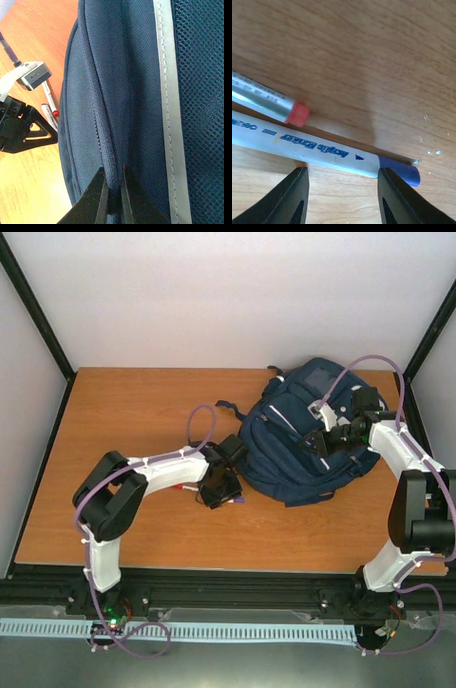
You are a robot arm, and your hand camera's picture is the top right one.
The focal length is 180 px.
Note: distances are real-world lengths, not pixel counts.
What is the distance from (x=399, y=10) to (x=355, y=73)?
3.0 centimetres

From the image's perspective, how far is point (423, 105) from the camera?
0.315ft

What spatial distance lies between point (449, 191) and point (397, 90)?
0.101m

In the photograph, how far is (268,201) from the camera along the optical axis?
2.39 inches

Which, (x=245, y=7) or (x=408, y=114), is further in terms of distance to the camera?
(x=408, y=114)

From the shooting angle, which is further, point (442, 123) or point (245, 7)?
point (442, 123)

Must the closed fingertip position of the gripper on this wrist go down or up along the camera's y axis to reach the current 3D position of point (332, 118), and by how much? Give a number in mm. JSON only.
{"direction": "up", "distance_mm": 32}

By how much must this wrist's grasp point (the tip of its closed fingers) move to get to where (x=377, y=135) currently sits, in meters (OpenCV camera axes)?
(0.018, -0.023, 0.003)

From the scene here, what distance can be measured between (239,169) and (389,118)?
80mm

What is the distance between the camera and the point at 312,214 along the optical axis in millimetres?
115

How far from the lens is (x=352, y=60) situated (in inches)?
3.06

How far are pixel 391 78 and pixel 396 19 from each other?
25 mm

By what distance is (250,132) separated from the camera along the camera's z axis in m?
0.072

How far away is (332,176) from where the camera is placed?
0.342 feet

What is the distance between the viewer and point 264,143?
0.074 metres

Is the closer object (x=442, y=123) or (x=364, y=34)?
(x=364, y=34)

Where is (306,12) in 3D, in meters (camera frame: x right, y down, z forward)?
(-0.014, -0.036, 0.066)

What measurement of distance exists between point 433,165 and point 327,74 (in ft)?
0.305

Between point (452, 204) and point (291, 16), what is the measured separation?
172 mm

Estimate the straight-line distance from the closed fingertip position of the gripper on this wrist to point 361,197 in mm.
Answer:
33

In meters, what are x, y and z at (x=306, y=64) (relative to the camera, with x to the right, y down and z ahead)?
(-0.015, -0.019, 0.074)

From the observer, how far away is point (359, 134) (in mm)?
95

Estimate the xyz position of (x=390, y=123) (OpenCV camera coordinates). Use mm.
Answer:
(24, 6, 96)

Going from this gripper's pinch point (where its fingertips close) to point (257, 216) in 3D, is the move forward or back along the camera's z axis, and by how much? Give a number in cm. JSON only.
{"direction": "back", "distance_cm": 4.2}

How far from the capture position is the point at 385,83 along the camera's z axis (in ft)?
0.281
